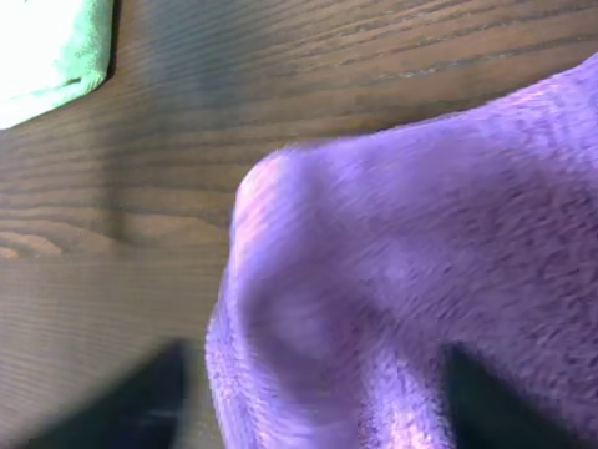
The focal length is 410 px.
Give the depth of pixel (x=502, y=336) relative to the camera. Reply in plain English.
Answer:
It's about 4.9 in away.
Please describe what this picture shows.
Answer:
The picture shows a purple, towel-like cloth and part of a pale green cloth on a dark brown wood-grain surface, with blurred dark gripper fingers at the bottom edge.
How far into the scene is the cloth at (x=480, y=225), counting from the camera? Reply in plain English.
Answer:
That's 5.3 in.
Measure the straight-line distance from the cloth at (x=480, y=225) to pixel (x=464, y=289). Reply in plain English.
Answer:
Best guess: 0.9 in.
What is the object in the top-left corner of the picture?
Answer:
A pale green cloth
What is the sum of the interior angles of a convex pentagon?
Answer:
The interior angles of a convex pentagon sum to 540 degrees.
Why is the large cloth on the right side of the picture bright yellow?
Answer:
It is purple, not yellow.
